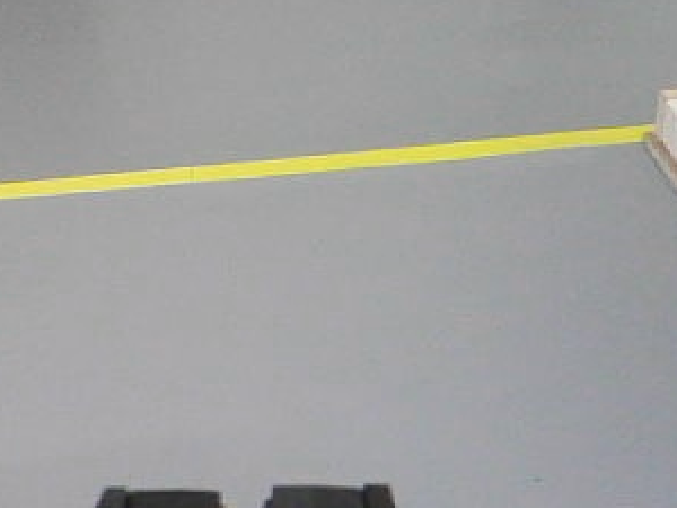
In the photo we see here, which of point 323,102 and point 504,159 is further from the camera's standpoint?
point 323,102

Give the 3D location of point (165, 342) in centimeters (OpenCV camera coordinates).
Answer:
(-23.8, 12.1, 152.1)

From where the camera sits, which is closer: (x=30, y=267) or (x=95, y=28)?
(x=30, y=267)

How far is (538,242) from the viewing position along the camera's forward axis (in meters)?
1.674

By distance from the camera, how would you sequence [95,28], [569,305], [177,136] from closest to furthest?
1. [569,305]
2. [177,136]
3. [95,28]

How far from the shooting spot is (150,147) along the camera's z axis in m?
1.972

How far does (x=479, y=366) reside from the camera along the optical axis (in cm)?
145.7

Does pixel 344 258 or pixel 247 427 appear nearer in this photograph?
pixel 247 427

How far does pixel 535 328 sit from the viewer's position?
1.514m

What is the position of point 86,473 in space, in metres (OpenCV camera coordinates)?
(-0.303, 0.264, 1.319)

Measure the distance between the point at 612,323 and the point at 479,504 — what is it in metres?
0.375

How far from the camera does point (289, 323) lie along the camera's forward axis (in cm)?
154.4

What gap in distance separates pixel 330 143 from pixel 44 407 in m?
0.760

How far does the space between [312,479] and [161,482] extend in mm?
175

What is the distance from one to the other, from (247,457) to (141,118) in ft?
3.050

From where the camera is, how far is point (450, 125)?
198.8cm

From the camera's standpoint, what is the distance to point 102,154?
6.447ft

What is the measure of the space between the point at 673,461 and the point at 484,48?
3.709 ft

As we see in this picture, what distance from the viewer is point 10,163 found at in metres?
1.951

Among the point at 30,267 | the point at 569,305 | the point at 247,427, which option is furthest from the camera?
the point at 30,267

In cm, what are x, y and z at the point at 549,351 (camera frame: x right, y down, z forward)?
(27.3, 12.7, 147.7)

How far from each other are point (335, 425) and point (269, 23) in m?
1.242

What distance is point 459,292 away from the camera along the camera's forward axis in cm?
158.8
